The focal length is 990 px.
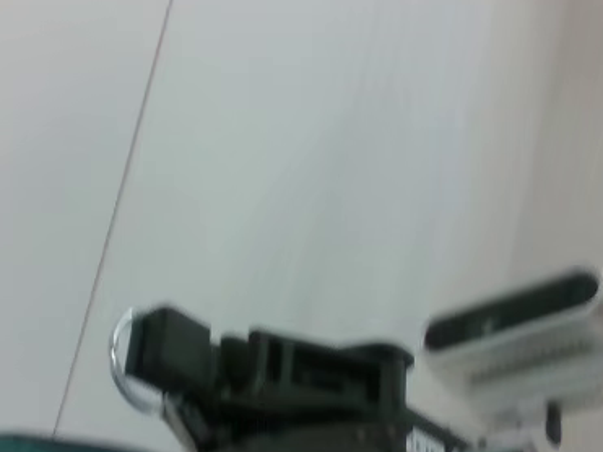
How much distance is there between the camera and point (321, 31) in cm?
94.8

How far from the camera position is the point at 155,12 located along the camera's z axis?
0.713m

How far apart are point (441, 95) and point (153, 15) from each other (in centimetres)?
60.7

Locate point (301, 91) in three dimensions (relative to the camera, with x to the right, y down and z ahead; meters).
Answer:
(-0.001, -0.123, 0.925)

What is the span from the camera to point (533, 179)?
5.364ft

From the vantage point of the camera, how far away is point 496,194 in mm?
1503

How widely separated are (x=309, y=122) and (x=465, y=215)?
50.1cm

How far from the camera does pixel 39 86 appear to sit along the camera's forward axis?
2.001 ft

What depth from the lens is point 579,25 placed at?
1.698 meters

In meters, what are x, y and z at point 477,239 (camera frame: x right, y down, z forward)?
(0.249, 0.021, 1.447)

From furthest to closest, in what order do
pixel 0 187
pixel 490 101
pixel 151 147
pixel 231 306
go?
1. pixel 490 101
2. pixel 231 306
3. pixel 151 147
4. pixel 0 187

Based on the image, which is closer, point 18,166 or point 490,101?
point 18,166

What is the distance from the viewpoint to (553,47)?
1.688m

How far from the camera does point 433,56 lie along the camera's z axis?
1210mm

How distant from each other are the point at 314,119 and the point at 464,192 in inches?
18.48

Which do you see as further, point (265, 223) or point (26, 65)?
point (265, 223)

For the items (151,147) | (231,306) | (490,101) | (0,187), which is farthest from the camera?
(490,101)

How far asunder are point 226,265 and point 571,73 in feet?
3.324

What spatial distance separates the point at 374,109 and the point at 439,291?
1.123 ft

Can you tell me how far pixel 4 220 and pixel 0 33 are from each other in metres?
0.110

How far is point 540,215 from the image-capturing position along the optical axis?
1.616 metres

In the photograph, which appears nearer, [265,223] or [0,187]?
[0,187]

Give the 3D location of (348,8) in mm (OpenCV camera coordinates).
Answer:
(45, -211, 998)
